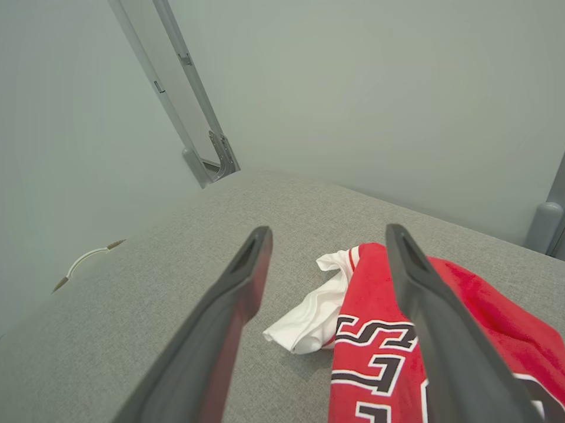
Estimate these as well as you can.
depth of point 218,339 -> 6.6 cm.
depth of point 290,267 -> 32.0 cm.
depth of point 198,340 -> 6.4 cm.
